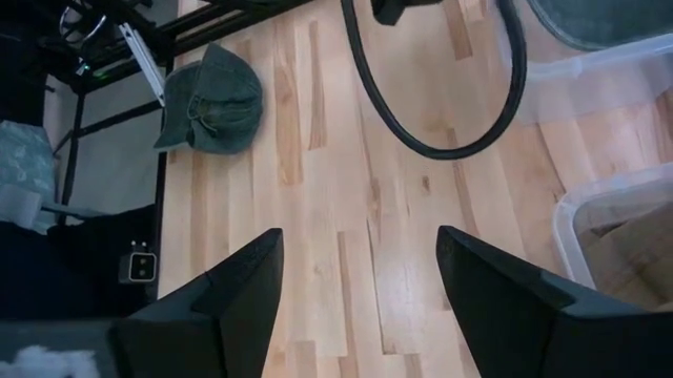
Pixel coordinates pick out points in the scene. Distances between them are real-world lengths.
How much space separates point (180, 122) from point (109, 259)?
355 mm

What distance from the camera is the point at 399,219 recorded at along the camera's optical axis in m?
0.440

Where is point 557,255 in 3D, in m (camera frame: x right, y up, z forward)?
(0.238, -0.074, 0.364)

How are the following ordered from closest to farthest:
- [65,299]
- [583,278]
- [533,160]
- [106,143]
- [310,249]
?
[583,278], [533,160], [310,249], [65,299], [106,143]

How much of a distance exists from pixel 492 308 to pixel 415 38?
1.633ft

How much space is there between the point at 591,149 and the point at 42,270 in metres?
1.003

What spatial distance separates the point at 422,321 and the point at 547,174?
0.730 ft

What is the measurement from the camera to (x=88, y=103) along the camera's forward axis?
226.5cm

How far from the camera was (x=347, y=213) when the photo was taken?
0.468 meters

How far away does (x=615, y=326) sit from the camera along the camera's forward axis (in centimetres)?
4.8

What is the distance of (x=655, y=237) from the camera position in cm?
30.1

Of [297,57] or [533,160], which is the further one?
[297,57]

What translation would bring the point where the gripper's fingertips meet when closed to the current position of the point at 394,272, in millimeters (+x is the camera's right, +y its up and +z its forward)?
(63, -87, 314)

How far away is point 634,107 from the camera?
1.228 ft

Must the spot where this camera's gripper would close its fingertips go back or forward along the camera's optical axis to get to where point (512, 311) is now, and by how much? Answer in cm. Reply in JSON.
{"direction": "back", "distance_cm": 4.0}

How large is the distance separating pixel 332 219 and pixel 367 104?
0.176m

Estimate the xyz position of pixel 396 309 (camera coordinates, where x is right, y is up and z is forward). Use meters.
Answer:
(0.074, -0.147, 0.411)

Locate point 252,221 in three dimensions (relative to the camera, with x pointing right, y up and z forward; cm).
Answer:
(-12.6, -5.1, 52.1)

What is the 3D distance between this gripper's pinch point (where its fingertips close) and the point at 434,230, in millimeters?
332

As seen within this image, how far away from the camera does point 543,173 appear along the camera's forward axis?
1.285 ft

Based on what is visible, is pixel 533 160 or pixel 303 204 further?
pixel 303 204

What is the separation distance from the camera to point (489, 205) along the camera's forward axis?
0.404 meters

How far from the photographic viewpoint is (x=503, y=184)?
40.5cm

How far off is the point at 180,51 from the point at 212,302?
0.753m

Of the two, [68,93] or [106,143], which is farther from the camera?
[68,93]

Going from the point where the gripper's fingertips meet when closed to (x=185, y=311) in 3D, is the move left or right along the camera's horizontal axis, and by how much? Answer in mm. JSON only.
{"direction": "left", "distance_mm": 37}

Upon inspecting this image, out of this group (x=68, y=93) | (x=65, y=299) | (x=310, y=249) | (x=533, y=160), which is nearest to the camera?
(x=533, y=160)
